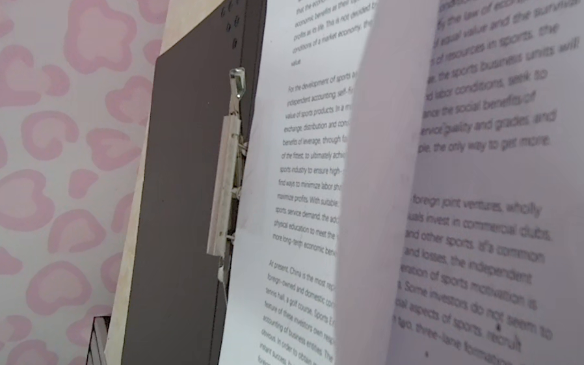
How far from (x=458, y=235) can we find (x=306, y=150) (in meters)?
0.095

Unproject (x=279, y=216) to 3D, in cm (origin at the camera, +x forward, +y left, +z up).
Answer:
(22.1, 0.5, -1.6)

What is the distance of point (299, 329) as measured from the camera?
19.5 cm

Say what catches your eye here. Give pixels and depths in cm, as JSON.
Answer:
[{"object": "metal clip", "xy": [226, 181], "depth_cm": 24.9}]

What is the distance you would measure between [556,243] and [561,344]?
2.2cm

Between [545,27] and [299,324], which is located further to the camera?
[299,324]

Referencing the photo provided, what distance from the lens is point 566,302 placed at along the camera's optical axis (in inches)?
3.83

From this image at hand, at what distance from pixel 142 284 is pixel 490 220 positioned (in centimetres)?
38.4

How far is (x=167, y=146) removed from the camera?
41.5cm

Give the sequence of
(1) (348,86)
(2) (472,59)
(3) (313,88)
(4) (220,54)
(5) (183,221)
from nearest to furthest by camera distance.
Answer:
(2) (472,59)
(1) (348,86)
(3) (313,88)
(4) (220,54)
(5) (183,221)

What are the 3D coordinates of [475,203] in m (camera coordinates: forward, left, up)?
(0.123, -0.054, -0.006)

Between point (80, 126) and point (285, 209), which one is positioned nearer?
point (285, 209)

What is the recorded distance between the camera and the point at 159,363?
14.37 inches

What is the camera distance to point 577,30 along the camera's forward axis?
0.333ft

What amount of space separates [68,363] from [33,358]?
0.141 ft

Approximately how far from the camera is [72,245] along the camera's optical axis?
2.007ft

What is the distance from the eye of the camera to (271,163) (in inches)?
9.28

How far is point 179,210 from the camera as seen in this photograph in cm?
36.6
